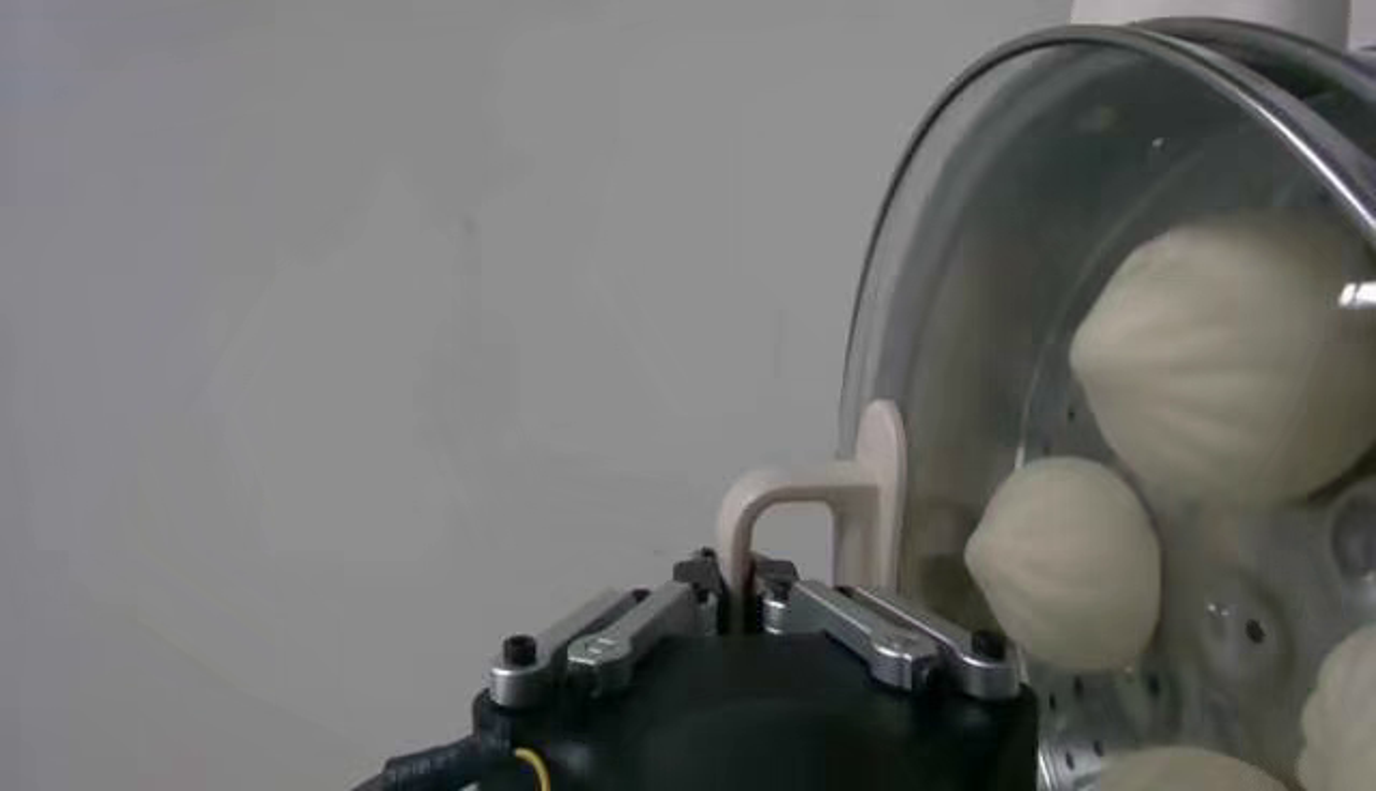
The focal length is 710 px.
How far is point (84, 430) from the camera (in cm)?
50.4
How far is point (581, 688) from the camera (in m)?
0.154
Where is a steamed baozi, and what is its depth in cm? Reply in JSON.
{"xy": [1340, 708], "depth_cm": 12.7}
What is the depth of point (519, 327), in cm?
49.7
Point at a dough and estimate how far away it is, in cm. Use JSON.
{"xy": [1063, 553], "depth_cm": 23.6}
